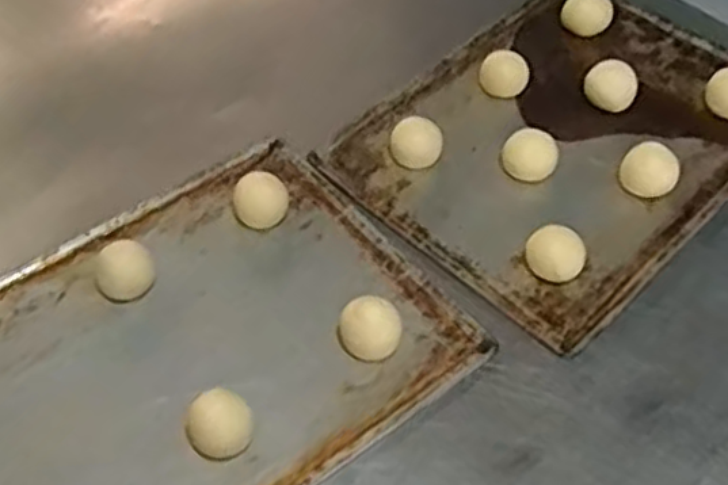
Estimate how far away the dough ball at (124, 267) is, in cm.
77.8
